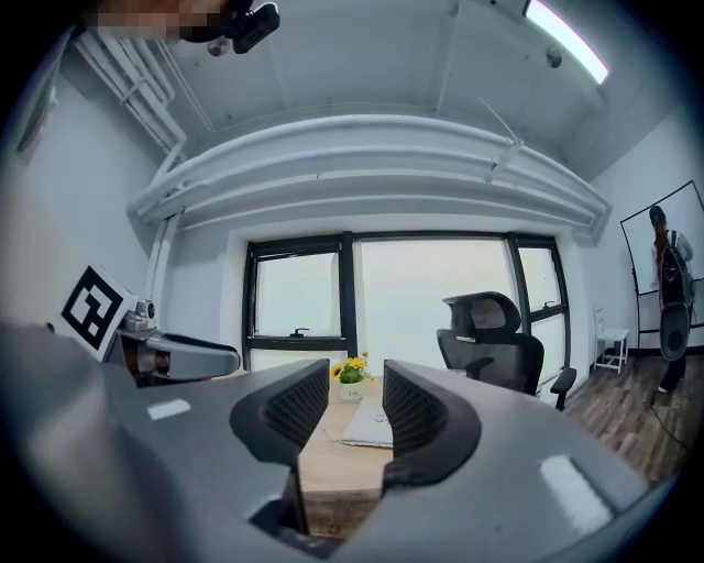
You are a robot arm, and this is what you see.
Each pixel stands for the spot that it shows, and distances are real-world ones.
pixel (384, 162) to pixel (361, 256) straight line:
0.746 meters
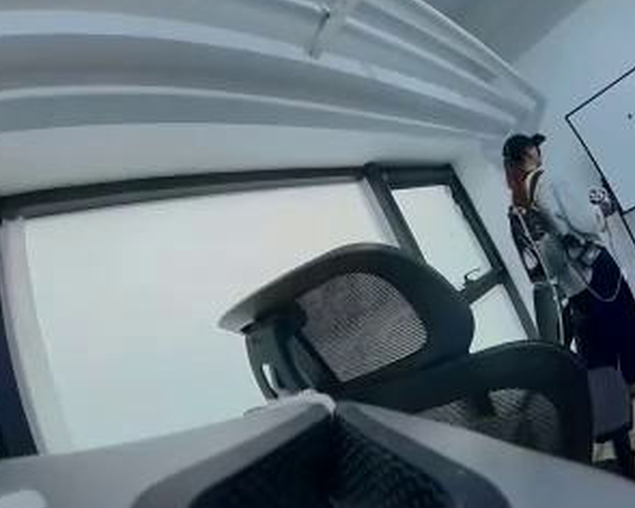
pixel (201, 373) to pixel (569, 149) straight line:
2.940 meters
